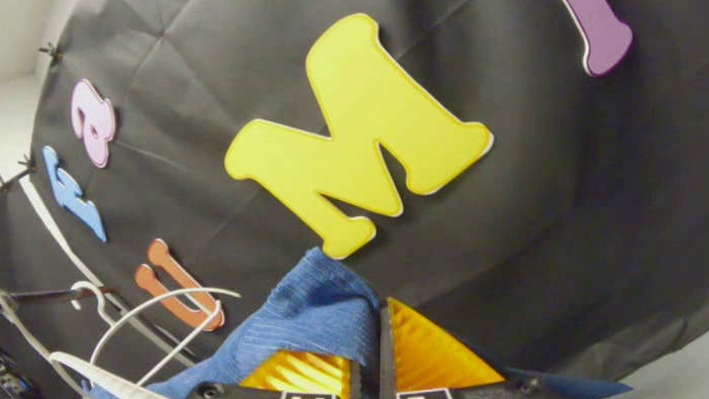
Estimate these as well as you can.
depth at the spot at pixel x=226, y=38 (cm)	42
range the spot at pixel x=148, y=243 to the spot at pixel x=426, y=395 (cm)	79
depth reading for the spot at pixel x=148, y=243 (cm)	67
the spot at pixel x=566, y=171 to the spot at pixel x=226, y=38 straight line (cm)	57
the spot at pixel x=366, y=182 depth value (cm)	47
farthest of the spot at pixel x=157, y=107 and the spot at pixel x=566, y=171	spot at pixel x=157, y=107
distance between the spot at pixel x=366, y=182 and the spot at pixel x=136, y=267 (cm)	72
range to the spot at pixel x=426, y=395 (cm)	7
